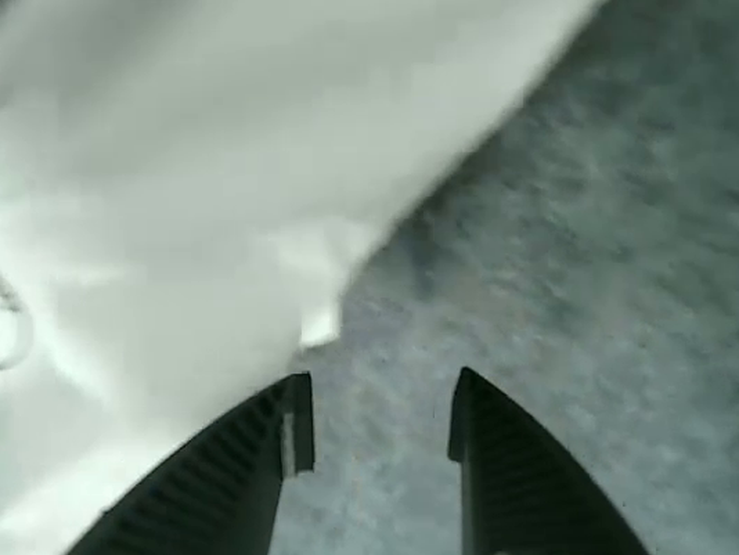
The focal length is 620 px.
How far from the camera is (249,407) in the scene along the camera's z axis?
0.389ft

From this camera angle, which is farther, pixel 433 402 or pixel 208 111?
pixel 433 402

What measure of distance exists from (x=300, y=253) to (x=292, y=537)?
0.08 meters

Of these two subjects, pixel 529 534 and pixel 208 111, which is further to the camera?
pixel 208 111

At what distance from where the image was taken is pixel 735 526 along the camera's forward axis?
0.17 metres

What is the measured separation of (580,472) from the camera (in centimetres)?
9.9

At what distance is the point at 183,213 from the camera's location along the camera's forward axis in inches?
5.30

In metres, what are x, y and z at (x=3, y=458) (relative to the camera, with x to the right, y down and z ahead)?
(-0.092, 0.045, 0.153)

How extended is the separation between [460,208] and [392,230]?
0.02 m

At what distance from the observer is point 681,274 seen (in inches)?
5.84

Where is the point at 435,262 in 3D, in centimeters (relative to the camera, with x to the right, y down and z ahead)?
(1.5, -0.3, 14.4)

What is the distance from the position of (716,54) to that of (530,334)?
2.76 inches

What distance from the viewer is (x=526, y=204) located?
0.14 m

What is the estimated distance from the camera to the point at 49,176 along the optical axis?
0.427ft

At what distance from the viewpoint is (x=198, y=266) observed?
141mm

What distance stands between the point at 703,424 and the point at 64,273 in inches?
6.31

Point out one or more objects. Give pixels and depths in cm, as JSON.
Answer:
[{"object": "white shirt", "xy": [179, 204], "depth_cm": 13.4}]
